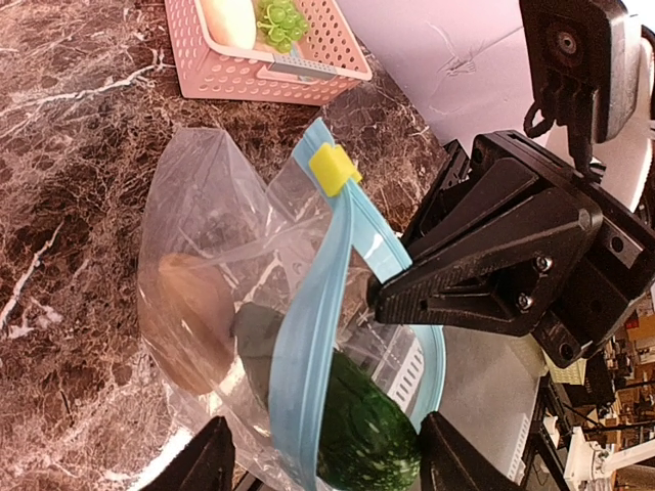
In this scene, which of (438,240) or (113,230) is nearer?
(438,240)

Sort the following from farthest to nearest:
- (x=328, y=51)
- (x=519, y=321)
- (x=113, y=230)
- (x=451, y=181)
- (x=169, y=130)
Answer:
(x=451, y=181), (x=328, y=51), (x=169, y=130), (x=113, y=230), (x=519, y=321)

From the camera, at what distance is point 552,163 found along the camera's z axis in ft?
0.409

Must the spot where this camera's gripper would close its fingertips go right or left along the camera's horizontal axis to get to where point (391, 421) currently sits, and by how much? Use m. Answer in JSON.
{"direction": "right", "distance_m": 0.017}

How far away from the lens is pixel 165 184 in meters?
0.268

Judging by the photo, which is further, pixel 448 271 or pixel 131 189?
pixel 131 189

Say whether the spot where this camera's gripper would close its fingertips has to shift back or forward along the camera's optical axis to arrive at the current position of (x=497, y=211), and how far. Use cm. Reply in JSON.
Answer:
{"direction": "forward", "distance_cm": 2.2}

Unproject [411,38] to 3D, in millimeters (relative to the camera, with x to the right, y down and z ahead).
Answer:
(178, -397, 574)

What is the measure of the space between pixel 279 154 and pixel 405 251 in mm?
280

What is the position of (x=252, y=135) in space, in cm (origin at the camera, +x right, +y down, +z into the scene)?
(-6.9, -11.5, 34.7)

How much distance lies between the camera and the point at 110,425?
19.6cm

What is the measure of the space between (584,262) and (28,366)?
31.9 centimetres

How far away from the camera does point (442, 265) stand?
10.8 centimetres

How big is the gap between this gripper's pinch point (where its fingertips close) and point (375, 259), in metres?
0.054

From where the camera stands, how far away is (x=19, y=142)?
20.1 cm

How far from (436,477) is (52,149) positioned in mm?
317

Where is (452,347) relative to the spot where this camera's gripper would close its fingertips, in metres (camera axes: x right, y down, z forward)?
(0.184, 0.086, 0.358)

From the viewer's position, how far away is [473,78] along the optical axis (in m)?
0.567

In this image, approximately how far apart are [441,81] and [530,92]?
175 millimetres

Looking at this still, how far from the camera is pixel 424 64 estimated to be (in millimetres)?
596

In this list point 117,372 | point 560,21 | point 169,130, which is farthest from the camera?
point 169,130

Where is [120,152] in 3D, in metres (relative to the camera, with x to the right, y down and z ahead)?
(-0.167, -0.079, 0.256)

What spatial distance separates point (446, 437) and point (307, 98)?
1.274ft

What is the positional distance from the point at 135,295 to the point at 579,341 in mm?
274

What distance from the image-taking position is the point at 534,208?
10.6cm

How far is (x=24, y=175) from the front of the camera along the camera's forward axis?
200 mm

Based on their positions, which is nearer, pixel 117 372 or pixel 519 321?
pixel 519 321
